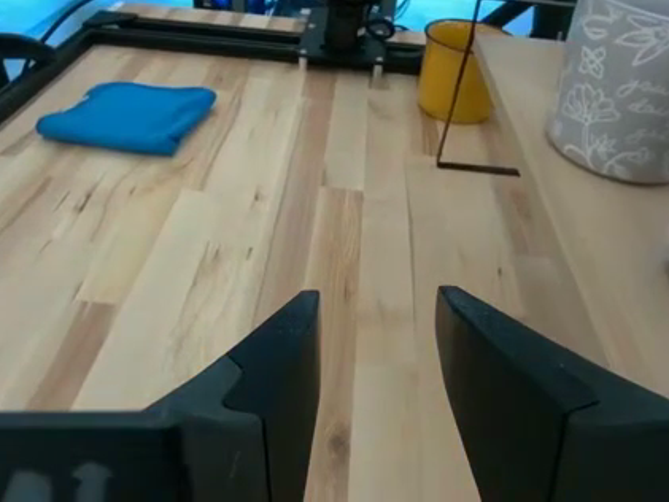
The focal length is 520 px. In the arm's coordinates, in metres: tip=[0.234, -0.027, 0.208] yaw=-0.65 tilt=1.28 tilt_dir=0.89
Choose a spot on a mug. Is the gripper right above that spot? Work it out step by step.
Mug: pixel (665, 30)
Where the gripper would land: below the picture
Error right in the picture ≈ 0.148 m
Error up in the picture ≈ 0.173 m
Picture right, in the arm's axes = (cos(yaw), sin(yaw)) = (cos(-0.65), sin(-0.65)) = (0.796, -0.605)
Picture up, in the arm's axes = (-sin(yaw), cos(yaw)) = (0.605, 0.796)
Move = error right · picture right + error up · picture up = 0.148 · (0.796, -0.605) + 0.173 · (0.605, 0.796) = (0.222, 0.048) m
Goal = tip + move = (0.234, -0.027) + (0.222, 0.048) = (0.456, 0.021) m
Length of the move = √(0.222² + 0.048²) = 0.227 m
Lined up (within 0.02 m)? 0.227 ≥ 0.02, so no
